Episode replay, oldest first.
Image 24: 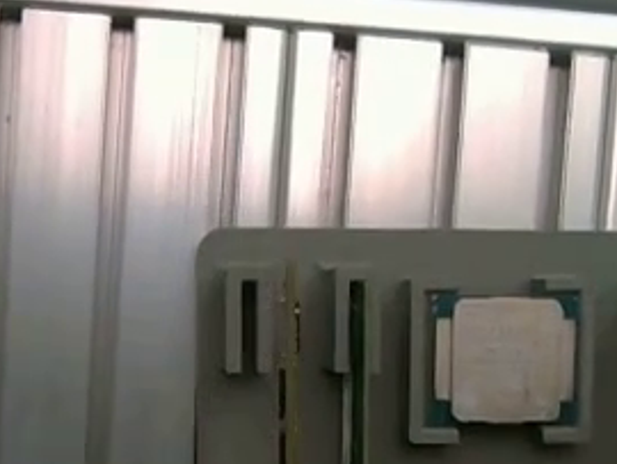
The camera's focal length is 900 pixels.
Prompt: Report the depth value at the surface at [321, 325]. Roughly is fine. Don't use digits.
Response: thirty-two centimetres

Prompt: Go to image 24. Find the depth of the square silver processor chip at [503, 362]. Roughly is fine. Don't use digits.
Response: thirty-one centimetres

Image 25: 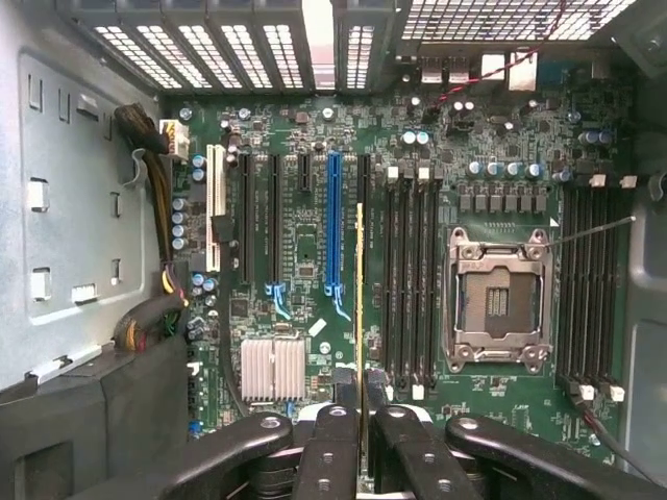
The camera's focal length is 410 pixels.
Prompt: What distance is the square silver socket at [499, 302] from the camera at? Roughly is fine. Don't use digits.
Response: twenty-nine centimetres

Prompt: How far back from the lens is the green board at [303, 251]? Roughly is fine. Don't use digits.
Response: twenty-nine centimetres

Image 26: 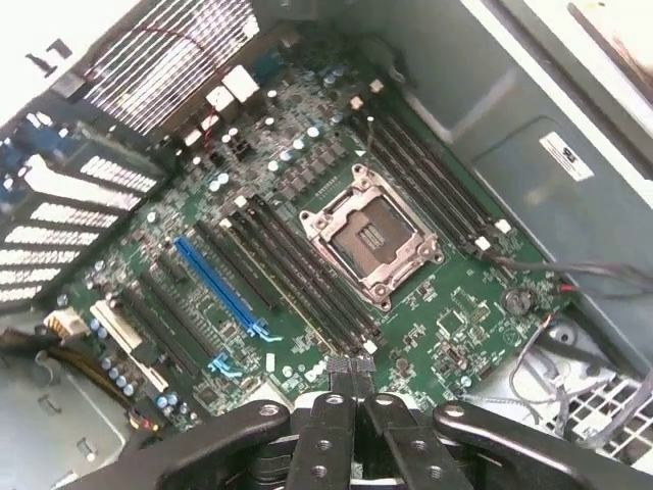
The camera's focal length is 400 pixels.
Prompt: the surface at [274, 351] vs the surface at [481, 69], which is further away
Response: the surface at [274, 351]

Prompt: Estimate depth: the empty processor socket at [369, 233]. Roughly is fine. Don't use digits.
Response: thirty-two centimetres

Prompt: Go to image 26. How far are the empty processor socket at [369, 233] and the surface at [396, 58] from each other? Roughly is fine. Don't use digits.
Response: thirteen centimetres

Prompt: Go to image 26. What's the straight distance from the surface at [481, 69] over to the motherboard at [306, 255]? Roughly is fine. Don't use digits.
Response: seventeen centimetres

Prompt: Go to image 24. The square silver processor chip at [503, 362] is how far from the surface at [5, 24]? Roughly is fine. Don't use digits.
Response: twenty-one centimetres

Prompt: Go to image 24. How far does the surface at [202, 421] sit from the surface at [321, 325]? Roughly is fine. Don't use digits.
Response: five centimetres

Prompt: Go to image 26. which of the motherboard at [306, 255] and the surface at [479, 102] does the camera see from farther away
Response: the motherboard at [306, 255]

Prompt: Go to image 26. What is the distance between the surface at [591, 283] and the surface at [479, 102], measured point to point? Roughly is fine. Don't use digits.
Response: sixteen centimetres

